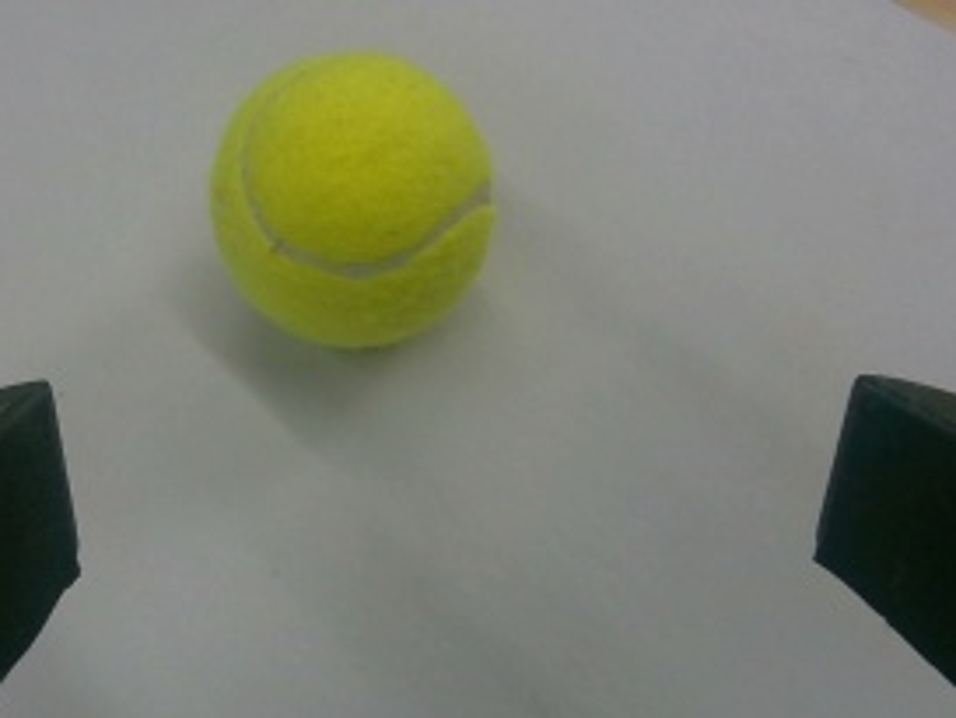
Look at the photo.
The real-world width of the ball is close to 2.4 inches.
The estimated depth of the ball from the camera is 5.9 inches.
